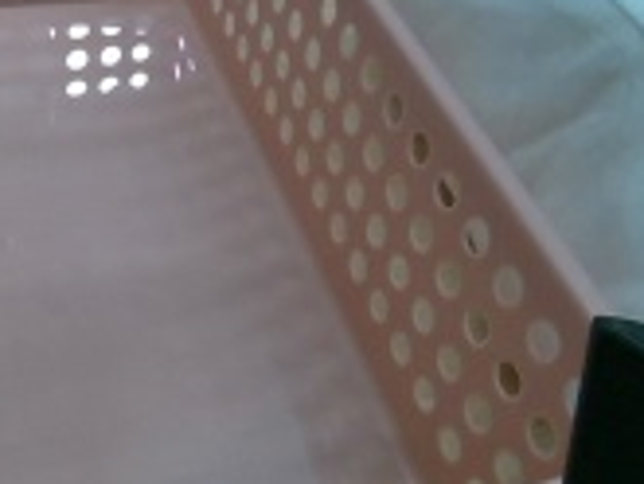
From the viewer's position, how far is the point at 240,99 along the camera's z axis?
327 mm

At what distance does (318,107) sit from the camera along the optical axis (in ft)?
0.897

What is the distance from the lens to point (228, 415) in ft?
0.789

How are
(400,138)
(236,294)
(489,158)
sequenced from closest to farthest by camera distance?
(489,158)
(400,138)
(236,294)

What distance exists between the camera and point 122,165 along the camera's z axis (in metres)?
0.295

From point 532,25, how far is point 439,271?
0.094 metres

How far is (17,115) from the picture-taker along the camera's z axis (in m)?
0.300

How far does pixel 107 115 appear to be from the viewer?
31.0 cm

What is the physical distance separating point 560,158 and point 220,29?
0.468 feet

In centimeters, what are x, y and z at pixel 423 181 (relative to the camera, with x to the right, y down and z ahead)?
(2.4, -1.5, 22.9)

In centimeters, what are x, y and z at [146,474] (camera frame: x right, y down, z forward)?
(-4.7, 6.3, 22.2)

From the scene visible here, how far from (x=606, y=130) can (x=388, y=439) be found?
0.332ft

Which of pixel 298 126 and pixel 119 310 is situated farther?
pixel 298 126

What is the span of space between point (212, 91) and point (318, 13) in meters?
0.076

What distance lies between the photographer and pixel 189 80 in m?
0.333

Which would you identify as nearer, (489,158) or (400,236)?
(489,158)

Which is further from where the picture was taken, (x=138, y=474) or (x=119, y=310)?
(x=119, y=310)

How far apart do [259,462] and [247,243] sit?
0.080 meters

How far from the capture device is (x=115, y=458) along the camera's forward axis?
0.223 m

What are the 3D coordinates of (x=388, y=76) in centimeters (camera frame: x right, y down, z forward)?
(1.6, -4.4, 23.8)

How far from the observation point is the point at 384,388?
254 millimetres

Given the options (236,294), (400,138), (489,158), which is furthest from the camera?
(236,294)

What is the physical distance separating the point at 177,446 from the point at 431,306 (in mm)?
78
